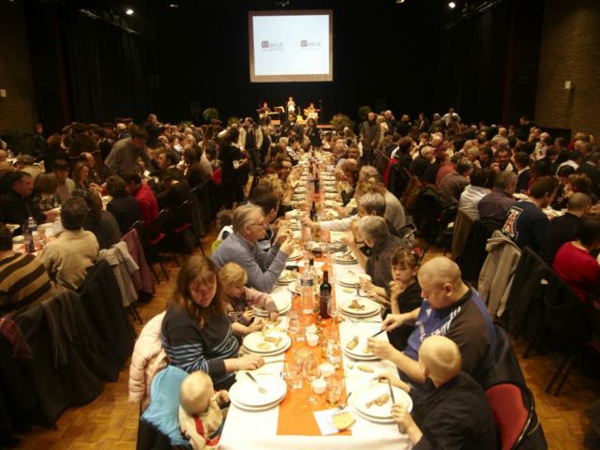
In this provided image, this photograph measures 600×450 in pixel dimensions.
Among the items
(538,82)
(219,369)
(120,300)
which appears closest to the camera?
(219,369)

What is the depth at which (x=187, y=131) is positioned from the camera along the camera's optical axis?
476 inches

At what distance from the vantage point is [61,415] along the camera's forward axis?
11.8 feet

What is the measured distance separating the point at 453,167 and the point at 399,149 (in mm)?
1670

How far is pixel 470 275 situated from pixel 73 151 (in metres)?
6.55

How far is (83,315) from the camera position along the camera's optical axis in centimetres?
356

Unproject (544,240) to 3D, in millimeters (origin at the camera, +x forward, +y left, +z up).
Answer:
(4395, -2148, -136)

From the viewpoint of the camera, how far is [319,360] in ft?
8.41

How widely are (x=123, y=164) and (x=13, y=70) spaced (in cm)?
722

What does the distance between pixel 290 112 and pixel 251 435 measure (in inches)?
641

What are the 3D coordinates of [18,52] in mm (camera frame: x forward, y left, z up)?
(12680, 7149, 4366)

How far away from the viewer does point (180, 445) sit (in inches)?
86.7

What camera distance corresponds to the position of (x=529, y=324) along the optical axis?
3.77m

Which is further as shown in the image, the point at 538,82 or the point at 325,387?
the point at 538,82

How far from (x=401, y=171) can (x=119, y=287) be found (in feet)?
17.5

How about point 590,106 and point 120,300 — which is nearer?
point 120,300

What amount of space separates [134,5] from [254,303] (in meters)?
16.8

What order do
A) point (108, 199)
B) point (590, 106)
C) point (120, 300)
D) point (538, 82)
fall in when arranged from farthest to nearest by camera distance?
point (538, 82) → point (590, 106) → point (108, 199) → point (120, 300)

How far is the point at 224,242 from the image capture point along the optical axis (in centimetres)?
342

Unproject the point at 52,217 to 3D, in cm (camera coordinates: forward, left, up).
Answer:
(550, 272, 9)

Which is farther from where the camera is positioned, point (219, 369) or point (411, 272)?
point (411, 272)

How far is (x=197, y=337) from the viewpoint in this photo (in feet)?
8.26

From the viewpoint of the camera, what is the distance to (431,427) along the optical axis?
1949 mm
